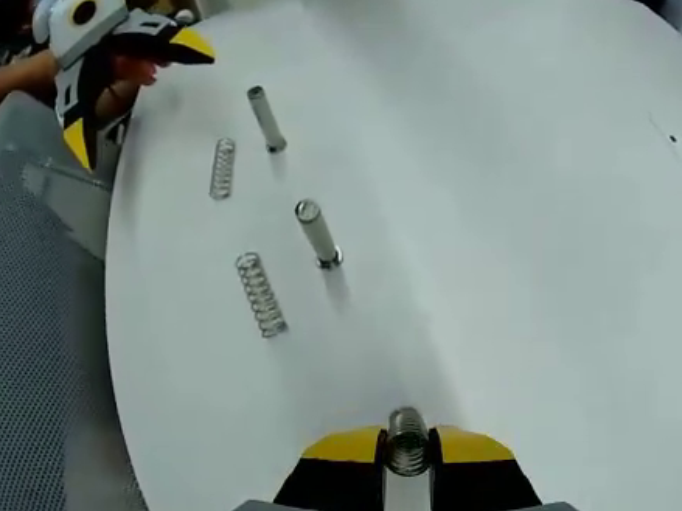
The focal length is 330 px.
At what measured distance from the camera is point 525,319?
0.547 feet

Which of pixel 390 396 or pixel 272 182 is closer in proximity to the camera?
pixel 390 396

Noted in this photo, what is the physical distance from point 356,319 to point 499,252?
0.318 ft

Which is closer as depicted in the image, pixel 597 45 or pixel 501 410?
pixel 501 410

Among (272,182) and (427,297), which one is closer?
(427,297)

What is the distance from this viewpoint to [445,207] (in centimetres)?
20.5

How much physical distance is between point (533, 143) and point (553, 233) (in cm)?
8.4

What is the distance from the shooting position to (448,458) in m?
0.075

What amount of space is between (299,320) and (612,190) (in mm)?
256

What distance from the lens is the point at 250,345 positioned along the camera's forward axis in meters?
0.186

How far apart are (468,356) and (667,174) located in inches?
11.09

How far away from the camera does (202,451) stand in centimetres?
16.3

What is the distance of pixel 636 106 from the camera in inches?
9.22

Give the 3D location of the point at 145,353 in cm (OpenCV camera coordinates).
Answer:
(-14.2, 6.4, 19.6)

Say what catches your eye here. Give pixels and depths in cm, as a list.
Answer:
- spring (407, 440): 10.2 cm

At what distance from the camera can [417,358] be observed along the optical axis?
6.63 inches

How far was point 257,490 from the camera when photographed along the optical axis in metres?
0.150

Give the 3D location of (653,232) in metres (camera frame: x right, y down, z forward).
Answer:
(0.244, -0.027, 0.173)
